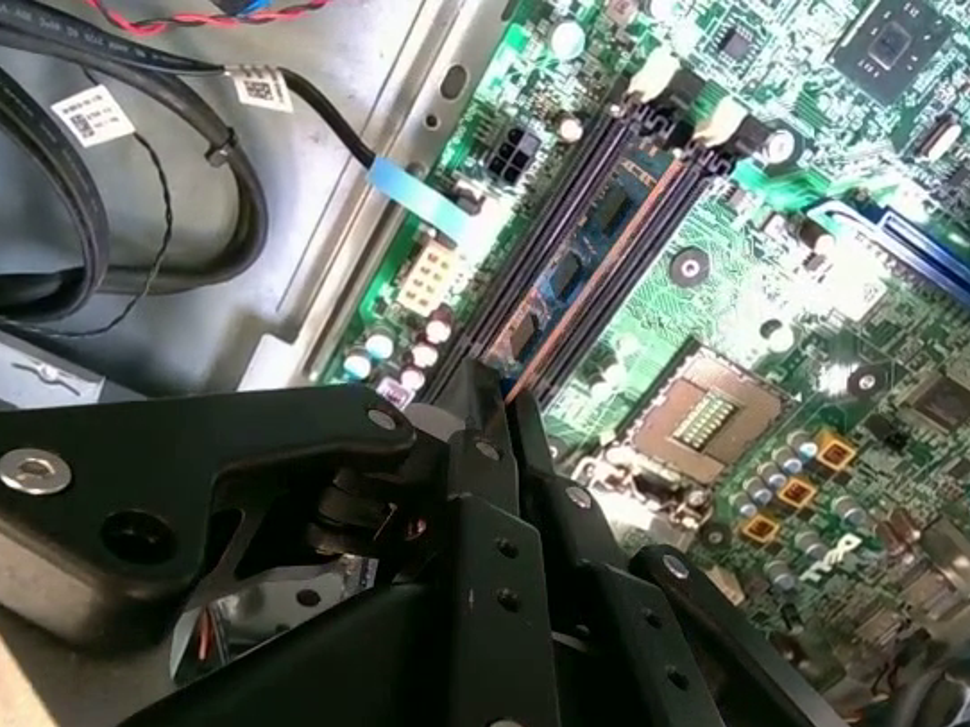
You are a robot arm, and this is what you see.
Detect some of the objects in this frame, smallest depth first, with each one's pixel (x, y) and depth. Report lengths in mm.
1. black cable: [306, 92]; 183 mm
2. black RAM slot: [598, 156]; 189 mm
3. black RAM slot: [688, 188]; 193 mm
4. silver capacitor: [802, 443]; 236 mm
5. silver capacitor: [786, 459]; 239 mm
6. silver capacitor: [768, 473]; 244 mm
7. silver capacitor: [756, 489]; 246 mm
8. silver capacitor: [741, 504]; 249 mm
9. silver capacitor: [847, 509]; 253 mm
10. silver capacitor: [809, 543]; 264 mm
11. silver capacitor: [777, 573]; 265 mm

